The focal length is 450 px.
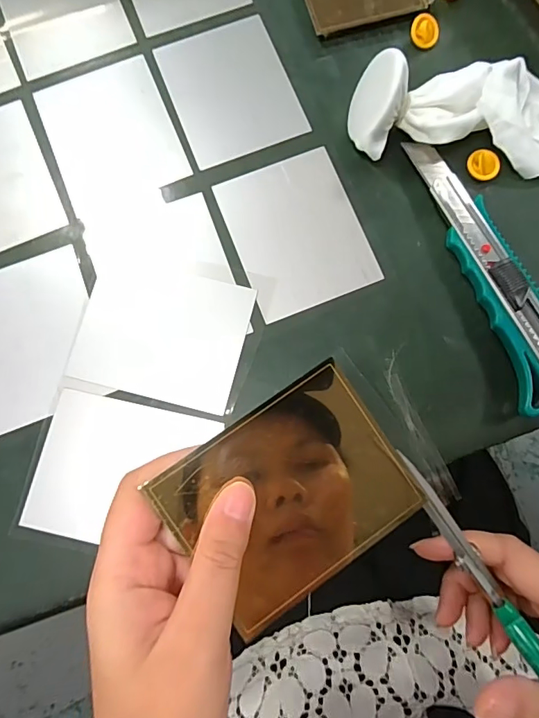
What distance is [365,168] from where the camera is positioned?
29.2 centimetres

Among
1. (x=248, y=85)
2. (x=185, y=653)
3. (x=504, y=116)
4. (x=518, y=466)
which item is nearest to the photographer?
(x=185, y=653)

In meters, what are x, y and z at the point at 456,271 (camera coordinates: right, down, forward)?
(0.119, -0.056, 0.276)

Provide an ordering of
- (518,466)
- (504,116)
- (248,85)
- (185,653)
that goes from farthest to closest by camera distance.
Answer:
(518,466) → (248,85) → (504,116) → (185,653)

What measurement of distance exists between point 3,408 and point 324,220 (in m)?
0.227

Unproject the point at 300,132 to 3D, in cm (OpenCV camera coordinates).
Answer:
(2.2, -15.3, 29.7)

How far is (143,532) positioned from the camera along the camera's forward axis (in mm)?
192

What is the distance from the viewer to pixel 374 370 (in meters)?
0.271

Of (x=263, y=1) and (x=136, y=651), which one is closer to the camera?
(x=136, y=651)

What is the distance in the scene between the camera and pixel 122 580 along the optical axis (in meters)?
0.181

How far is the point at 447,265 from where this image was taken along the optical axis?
0.910 feet

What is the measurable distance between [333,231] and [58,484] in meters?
0.226

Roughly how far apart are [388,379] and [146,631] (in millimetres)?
174

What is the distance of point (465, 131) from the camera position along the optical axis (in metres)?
0.267

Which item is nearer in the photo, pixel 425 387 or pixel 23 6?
pixel 425 387

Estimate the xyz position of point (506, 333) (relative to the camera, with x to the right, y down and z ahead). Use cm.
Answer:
(13.8, -1.5, 25.4)

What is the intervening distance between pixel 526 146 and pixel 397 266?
0.112m

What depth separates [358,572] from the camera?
0.355 meters

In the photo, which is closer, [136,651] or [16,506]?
[136,651]

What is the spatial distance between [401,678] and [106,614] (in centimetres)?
22.0

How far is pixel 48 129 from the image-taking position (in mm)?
310

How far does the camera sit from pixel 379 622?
1.055ft
